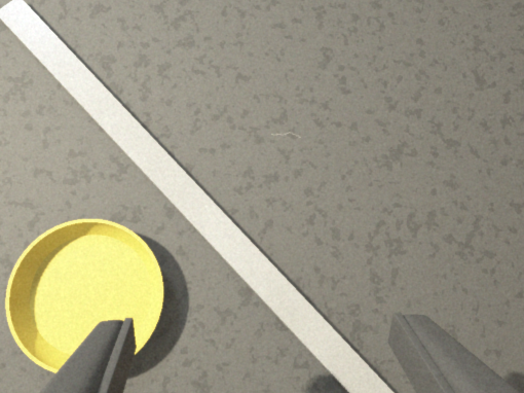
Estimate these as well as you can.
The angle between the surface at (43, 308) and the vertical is 90°.
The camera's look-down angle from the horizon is 75°.
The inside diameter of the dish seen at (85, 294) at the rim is 6.6 centimeters.
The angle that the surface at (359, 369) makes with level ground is 0°.
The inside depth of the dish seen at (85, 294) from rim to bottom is 0.9 centimeters.
